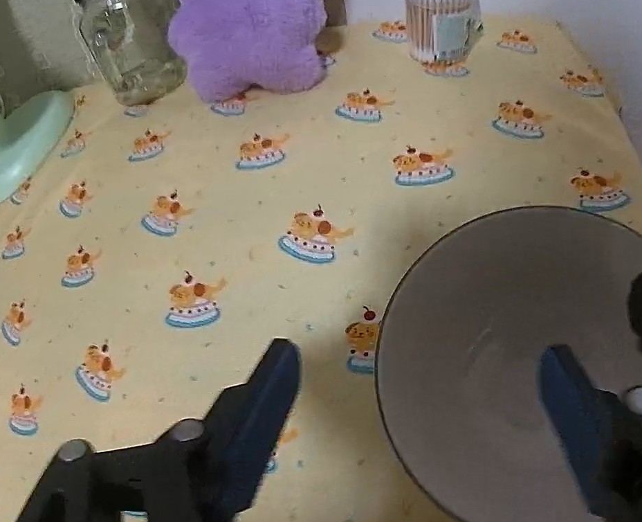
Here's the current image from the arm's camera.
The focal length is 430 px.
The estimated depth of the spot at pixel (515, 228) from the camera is 15.2 cm.
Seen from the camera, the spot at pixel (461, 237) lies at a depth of 15.2 cm.
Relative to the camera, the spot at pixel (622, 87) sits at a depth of 39.3 cm.
